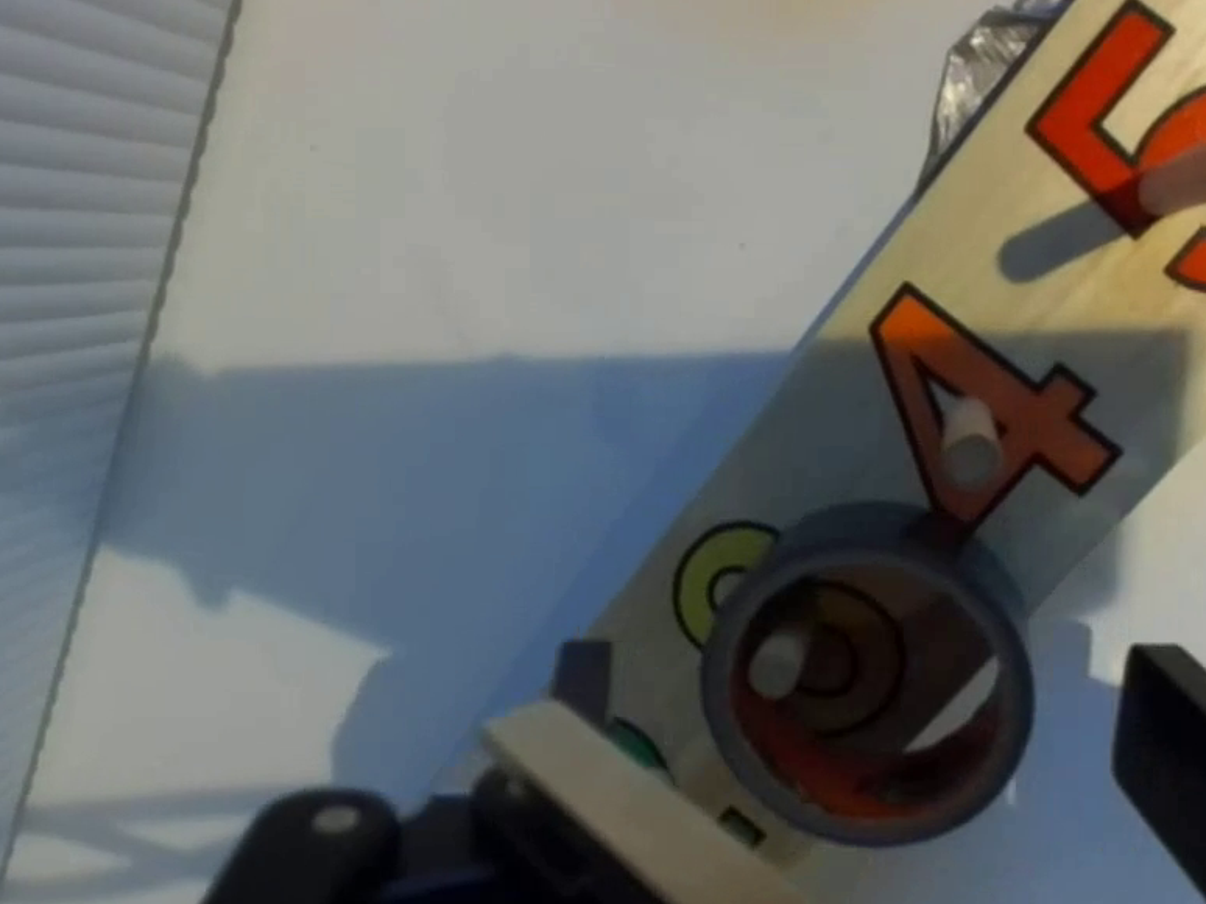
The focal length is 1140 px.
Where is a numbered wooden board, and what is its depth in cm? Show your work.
Location: (1066, 309)
Opposite edges: (858, 271), (1123, 516)
Size in pixels = sqrt((1123 - 858)^2 + (516 - 271)^2) = 361 px
Real size ≈ 5.4 cm
Distance from the camera = focal length * real size / size in pixels = 1140 * 5.4 / 361 = 17.1 cm
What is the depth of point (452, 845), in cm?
11.2
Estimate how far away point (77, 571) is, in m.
0.233
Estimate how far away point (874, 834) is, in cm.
16.7
